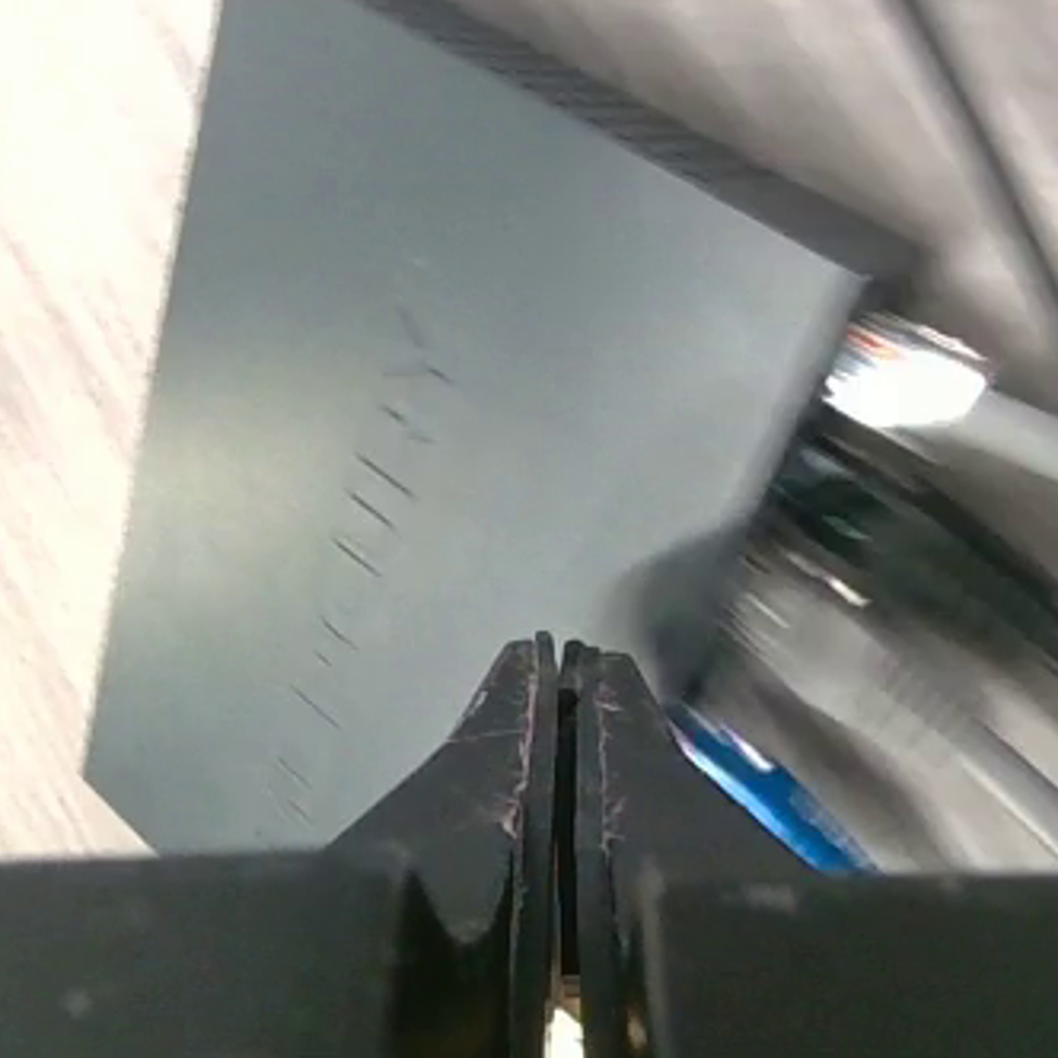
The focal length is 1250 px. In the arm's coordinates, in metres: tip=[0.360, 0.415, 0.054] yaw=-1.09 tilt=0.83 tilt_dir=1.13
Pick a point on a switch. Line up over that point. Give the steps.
Switch: at (438, 399)
Spot straight below the gripper: (709, 603)
Offset right in the picture ≈ -0.028 m
Offset up in the picture ≈ 0.029 m
Picture right, in the arm's axes = (cos(yaw), sin(yaw)) = (cos(-1.09), sin(-1.09)) = (0.462, -0.887)
Picture up, in the arm's axes = (-sin(yaw), cos(yaw)) = (0.887, 0.462)
Move = offset right × picture right + offset up × picture up = -0.028 × (0.462, -0.887) + 0.029 × (0.887, 0.462) = (0.013, 0.038) m
Target = tip + move = (0.360, 0.415) + (0.013, 0.038) = (0.373, 0.453) m
Length of the move = √(0.013² + 0.038²) = 0.040 m
Already lined up (within 0.02 m)? 0.040 ≥ 0.02, so no
